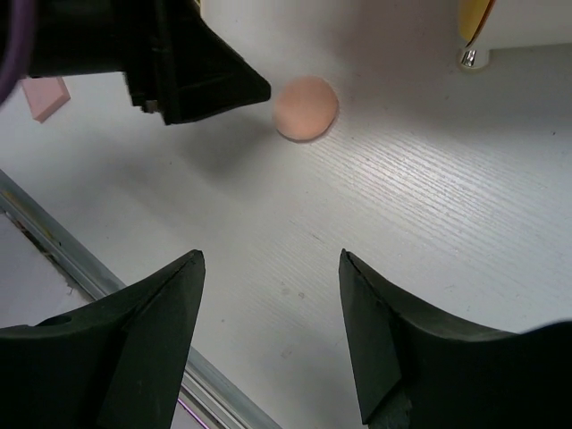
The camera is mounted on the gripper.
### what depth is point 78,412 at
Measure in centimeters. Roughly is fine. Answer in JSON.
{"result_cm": 6}

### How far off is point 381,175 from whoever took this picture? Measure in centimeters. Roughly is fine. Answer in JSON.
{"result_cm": 30}

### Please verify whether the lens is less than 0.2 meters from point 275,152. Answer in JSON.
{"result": false}

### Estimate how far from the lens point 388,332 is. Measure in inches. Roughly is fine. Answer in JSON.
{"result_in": 3}

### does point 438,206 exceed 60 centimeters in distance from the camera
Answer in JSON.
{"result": false}

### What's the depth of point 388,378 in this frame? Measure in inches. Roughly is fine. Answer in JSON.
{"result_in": 3}

